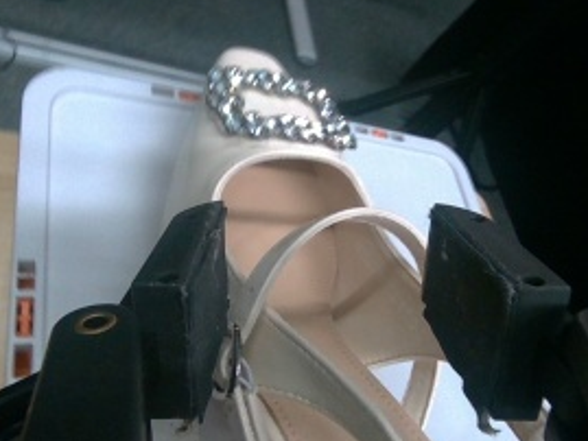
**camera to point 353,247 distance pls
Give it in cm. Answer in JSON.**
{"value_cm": 17}

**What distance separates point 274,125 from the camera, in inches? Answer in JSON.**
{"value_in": 7}

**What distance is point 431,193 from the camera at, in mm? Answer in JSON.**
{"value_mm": 269}

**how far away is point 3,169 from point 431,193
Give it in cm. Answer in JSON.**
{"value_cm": 29}

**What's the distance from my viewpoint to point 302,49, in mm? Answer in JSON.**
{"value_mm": 1532}

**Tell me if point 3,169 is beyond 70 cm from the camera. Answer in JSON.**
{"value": false}

